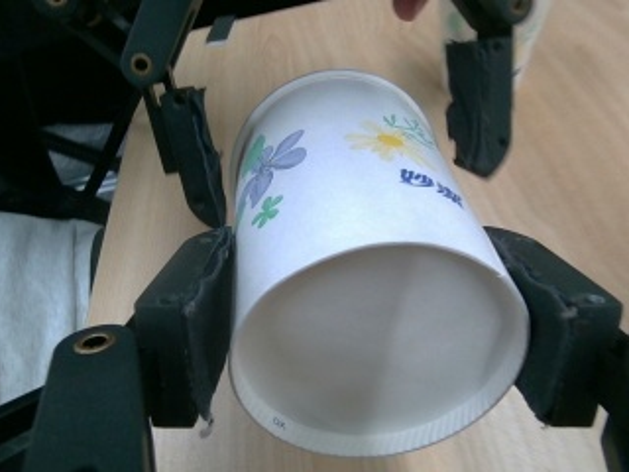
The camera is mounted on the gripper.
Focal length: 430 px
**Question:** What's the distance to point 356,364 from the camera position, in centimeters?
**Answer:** Roughly 7.6 centimeters.

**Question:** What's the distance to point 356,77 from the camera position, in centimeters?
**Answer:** Roughly 11.1 centimeters.

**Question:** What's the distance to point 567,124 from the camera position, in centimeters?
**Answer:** Roughly 26.5 centimeters.

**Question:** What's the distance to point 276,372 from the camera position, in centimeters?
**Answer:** Roughly 7.6 centimeters.

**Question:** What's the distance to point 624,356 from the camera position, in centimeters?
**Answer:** Roughly 6.5 centimeters.

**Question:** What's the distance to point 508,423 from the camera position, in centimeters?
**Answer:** Roughly 17.0 centimeters.

